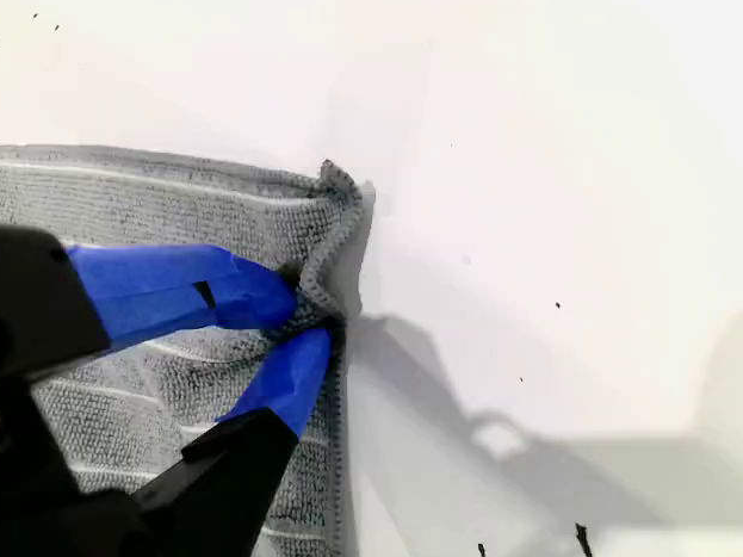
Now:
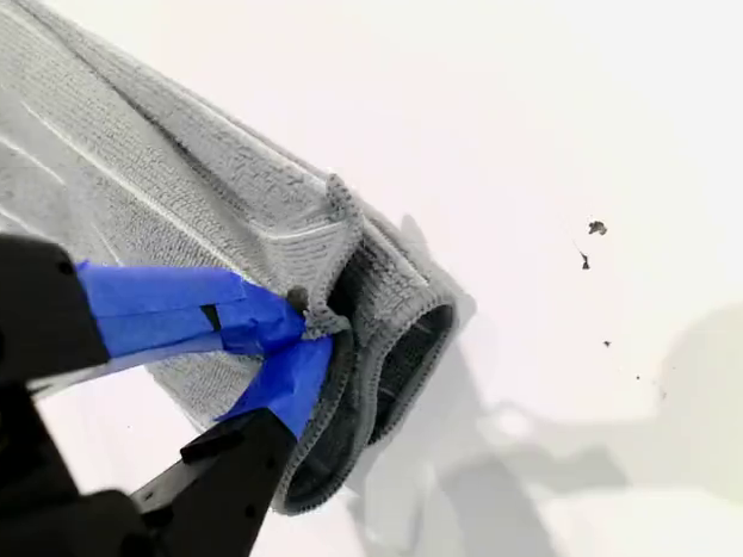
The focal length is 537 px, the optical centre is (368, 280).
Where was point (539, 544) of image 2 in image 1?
out of view
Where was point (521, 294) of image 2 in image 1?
out of view
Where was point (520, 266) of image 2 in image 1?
out of view
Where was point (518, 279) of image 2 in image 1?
out of view
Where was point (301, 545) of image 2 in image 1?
out of view
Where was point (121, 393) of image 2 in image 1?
out of view
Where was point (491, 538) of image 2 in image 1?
out of view
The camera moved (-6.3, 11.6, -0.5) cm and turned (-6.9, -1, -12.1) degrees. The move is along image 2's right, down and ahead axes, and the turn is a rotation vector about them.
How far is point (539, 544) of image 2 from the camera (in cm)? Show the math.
Same point in image 1: out of view, so can't triangulate
Depth by eye ≈ 14.9 cm
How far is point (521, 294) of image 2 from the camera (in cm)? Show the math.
Same point in image 1: out of view, so can't triangulate
Depth by eye ≈ 14.6 cm
